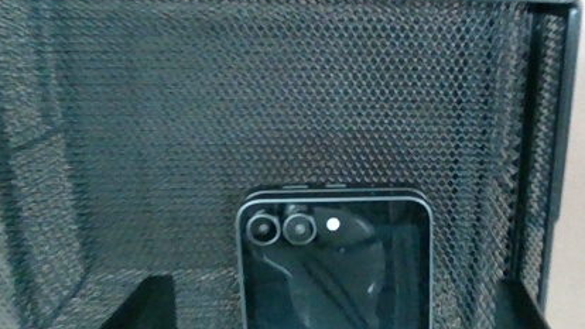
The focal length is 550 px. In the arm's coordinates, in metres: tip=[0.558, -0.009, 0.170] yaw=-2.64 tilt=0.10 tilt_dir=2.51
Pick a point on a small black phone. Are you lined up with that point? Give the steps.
Small black phone: pixel (334, 257)
Going straight down, the gripper lands at: (341, 244)
Offset right in the picture ≈ -0.002 m
Offset up in the picture ≈ -0.004 m
Picture right, in the arm's axes = (cos(yaw), sin(yaw)) = (cos(-2.64), sin(-2.64)) = (-0.877, -0.481)
Picture up, in the arm's axes = (-sin(yaw), cos(yaw)) = (0.481, -0.877)
Move = offset right × picture right + offset up × picture up = -0.002 × (-0.877, -0.481) + (-0.004) × (0.481, -0.877) = (0.000, 0.004) m
Target = tip + move = (0.558, -0.009) + (0.000, 0.004) = (0.558, -0.005) m
Distance to move = √(0.000² + 0.004²) = 0.004 m
Lined up (within 0.02 m)? 0.004 < 0.02, so yes
